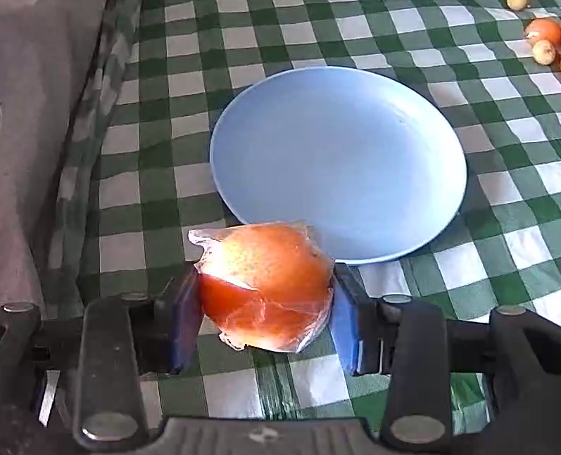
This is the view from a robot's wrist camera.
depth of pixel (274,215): 15.0 inches
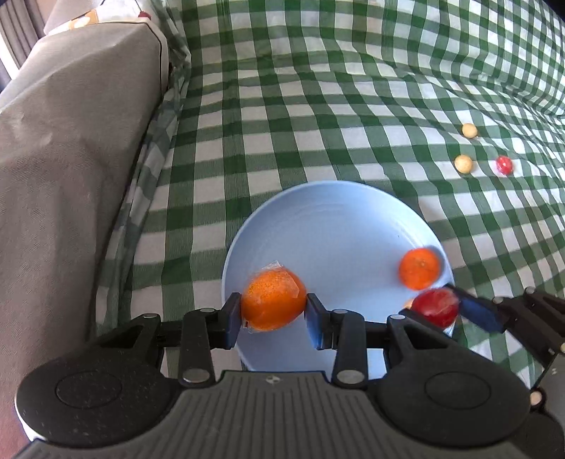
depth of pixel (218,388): 2.1 inches
